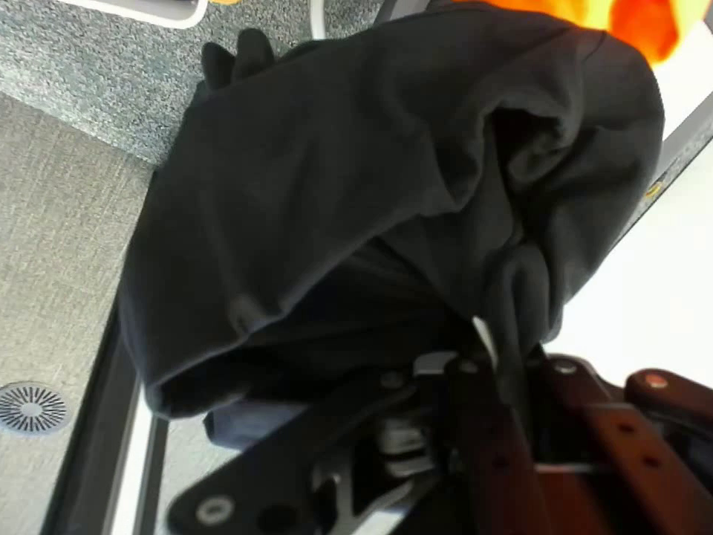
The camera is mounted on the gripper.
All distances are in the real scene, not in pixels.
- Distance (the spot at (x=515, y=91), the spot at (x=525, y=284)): 0.046 metres
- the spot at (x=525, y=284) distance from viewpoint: 0.134 metres
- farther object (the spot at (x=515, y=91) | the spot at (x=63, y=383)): the spot at (x=63, y=383)
